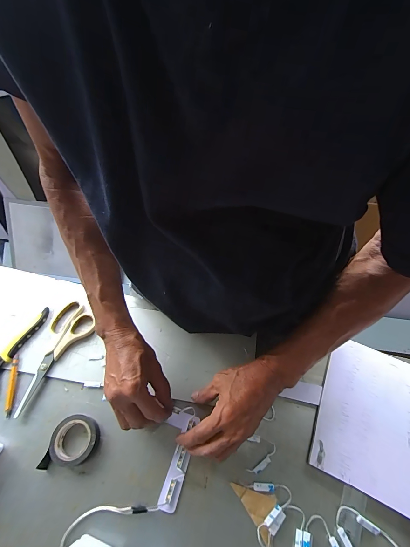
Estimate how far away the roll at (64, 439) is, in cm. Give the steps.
Edges: (74, 414), (47, 469)
Actual span across the view ≈ 8.7 cm
Span in the image = √((74 − 47)² + (469 − 414)²) = 61 px
Focal length ≈ 260 px
Depth = focal length × actual span ÷ span in the image = 260 × 8.7 ÷ 61 = 37.1 cm
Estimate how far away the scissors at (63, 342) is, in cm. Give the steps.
Edges: (94, 321), (13, 415)
Actual span across the view ≈ 20.8 cm
Span in the image = √((94 − 13)² + (415 − 321)²) = 124 px
Depth = focal length × actual span ÷ span in the image = 260 × 20.8 ÷ 124 = 43.6 cm
